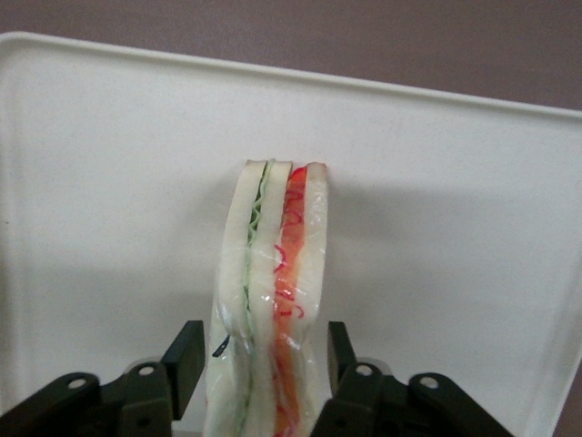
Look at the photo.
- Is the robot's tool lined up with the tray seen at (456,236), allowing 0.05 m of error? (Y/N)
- N.
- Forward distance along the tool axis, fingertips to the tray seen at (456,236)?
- 2.3 in in the pointing direction.
